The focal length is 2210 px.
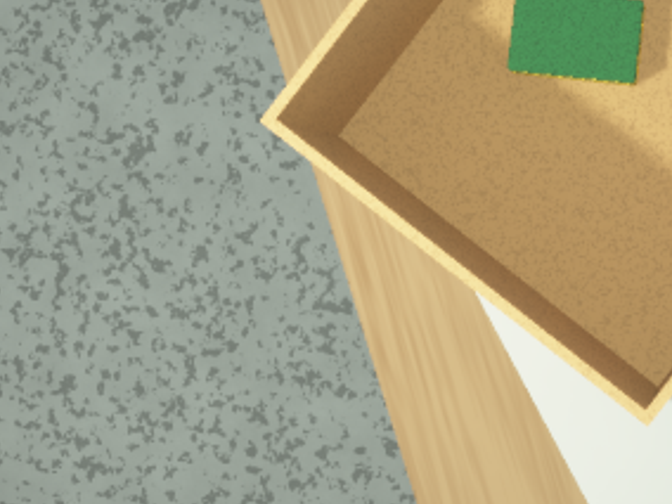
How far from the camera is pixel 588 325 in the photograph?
1539 millimetres

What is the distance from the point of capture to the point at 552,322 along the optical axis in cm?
141.1

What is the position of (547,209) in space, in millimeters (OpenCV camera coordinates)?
(148, -30, 1543)

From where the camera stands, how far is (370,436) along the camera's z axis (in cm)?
234.3

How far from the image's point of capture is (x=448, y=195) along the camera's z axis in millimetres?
1556

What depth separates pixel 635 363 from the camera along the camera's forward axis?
1.533 metres

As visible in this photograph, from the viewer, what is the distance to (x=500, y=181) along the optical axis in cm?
154.9

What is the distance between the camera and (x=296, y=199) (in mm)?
2356

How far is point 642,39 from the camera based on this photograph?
1.531 m

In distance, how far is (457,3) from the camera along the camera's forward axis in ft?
5.099
